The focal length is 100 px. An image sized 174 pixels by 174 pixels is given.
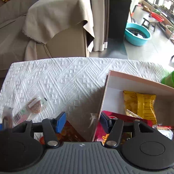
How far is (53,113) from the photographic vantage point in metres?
0.212

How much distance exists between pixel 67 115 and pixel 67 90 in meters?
0.061

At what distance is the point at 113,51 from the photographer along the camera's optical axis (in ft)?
3.222

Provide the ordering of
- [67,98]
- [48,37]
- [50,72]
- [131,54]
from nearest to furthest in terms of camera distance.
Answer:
[67,98]
[50,72]
[48,37]
[131,54]

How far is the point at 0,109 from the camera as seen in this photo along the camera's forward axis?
21.8cm

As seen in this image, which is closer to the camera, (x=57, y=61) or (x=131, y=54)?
(x=57, y=61)

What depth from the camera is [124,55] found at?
3.160 ft

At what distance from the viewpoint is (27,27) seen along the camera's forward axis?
0.361 metres

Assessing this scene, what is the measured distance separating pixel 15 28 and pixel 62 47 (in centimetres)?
54.9

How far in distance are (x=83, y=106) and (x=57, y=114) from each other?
63 mm

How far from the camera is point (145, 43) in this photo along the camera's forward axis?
1076mm

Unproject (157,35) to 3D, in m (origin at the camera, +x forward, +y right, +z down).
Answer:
(1.212, 1.206, -0.886)

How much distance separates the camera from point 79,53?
568mm

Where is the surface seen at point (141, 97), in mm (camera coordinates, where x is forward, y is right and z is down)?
(186, 114, 21)

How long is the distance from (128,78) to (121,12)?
0.907 metres

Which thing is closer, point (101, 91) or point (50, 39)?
point (101, 91)

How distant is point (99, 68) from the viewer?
255 mm
